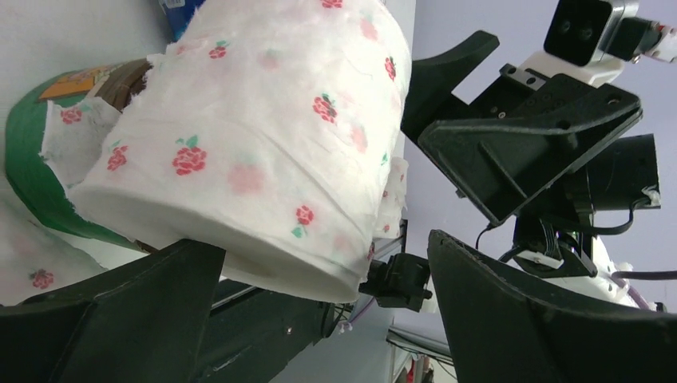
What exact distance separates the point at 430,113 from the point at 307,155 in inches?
7.64

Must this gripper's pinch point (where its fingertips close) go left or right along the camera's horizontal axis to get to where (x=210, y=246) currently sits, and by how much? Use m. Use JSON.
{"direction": "left", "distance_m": 0.040}

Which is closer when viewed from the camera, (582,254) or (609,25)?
(609,25)

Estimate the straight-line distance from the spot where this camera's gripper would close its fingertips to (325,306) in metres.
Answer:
0.442

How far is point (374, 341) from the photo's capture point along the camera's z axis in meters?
0.803

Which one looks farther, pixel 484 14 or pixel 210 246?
pixel 484 14

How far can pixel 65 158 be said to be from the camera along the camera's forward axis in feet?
0.447

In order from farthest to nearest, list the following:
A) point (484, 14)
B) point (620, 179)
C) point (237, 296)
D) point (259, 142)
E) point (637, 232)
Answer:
point (484, 14) → point (637, 232) → point (237, 296) → point (620, 179) → point (259, 142)

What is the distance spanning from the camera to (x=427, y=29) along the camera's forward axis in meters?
0.799

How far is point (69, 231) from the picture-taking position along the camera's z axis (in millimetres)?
214

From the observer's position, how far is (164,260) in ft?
0.334

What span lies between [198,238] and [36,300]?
0.150 ft

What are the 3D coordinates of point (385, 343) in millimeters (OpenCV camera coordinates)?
(124, 377, 880)

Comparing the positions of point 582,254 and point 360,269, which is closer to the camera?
point 360,269

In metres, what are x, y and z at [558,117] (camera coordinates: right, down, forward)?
(0.122, -0.043, 0.188)

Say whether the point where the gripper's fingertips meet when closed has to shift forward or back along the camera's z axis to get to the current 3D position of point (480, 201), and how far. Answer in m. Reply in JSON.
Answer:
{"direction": "forward", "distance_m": 0.050}

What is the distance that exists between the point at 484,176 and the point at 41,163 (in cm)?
23.7

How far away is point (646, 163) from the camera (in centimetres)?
25.3

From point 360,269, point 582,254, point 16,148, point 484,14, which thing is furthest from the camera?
point 484,14

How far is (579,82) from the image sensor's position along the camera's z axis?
21.6 cm

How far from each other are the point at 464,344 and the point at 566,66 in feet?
0.746

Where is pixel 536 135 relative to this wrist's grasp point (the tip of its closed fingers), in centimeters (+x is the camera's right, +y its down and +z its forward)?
(11.7, -5.1, 4.2)

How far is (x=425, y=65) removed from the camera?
0.819 feet

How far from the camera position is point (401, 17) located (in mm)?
699

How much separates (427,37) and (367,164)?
0.791 m

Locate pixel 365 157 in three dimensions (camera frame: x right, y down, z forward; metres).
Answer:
(0.010, -0.014, 0.124)

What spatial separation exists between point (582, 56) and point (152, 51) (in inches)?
12.35
